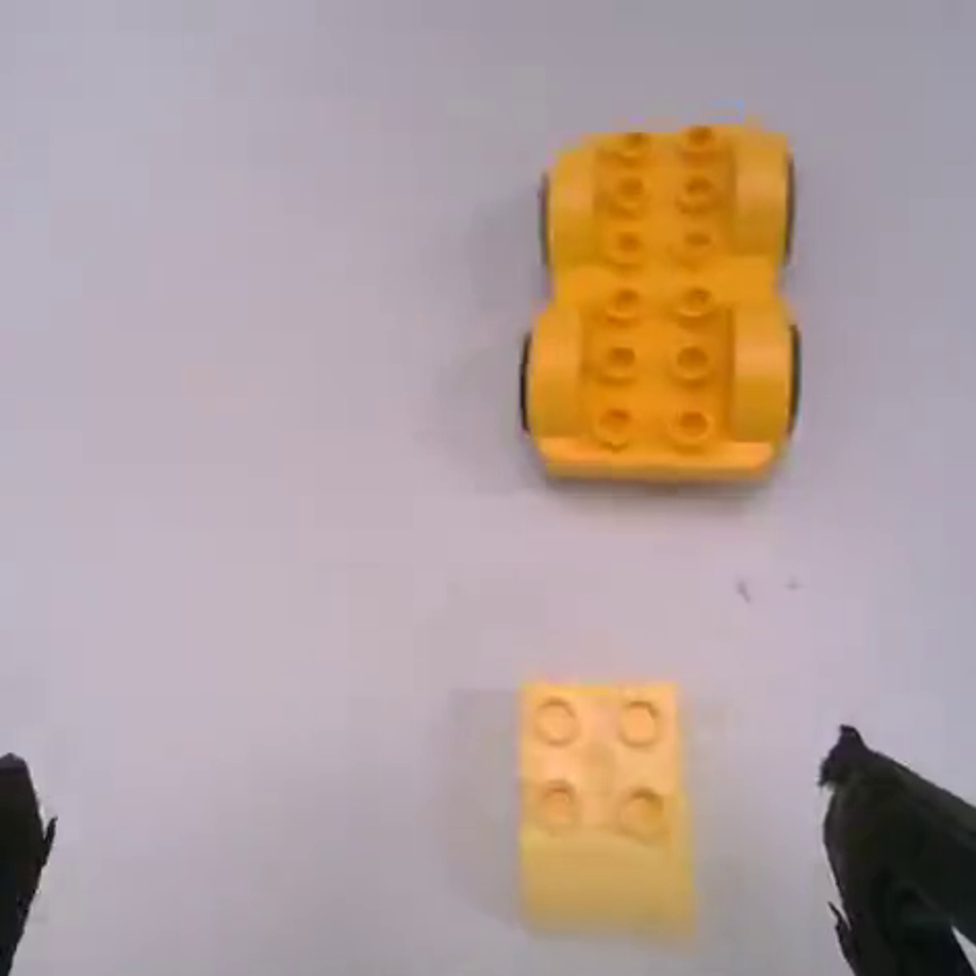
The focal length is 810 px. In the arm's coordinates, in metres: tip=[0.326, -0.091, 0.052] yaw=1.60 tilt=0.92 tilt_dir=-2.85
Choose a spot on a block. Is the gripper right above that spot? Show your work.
Block: pixel (604, 809)
Going straight down, the gripper lands at: (553, 821)
Error right in the image ≈ 0.010 m
Error up in the image ≈ 0.002 m
Image right, in the arm's axes = (cos(yaw), sin(yaw)) = (cos(1.60), sin(1.60)) = (-0.029, 1.000)
Image up, in the arm's axes = (-sin(yaw), cos(yaw)) = (-1.000, -0.029)
Move = error right × image right + error up × image up = 0.010 × (-0.029, 1.000) + 0.002 × (-1.000, -0.029) = (-0.002, 0.010) m
Goal = tip + move = (0.326, -0.091) + (-0.002, 0.010) = (0.324, -0.081) m
Distance to move = √((-0.002)² + 0.010²) = 0.010 m
Lined up (within 0.02 m)? 0.010 < 0.02, so yes
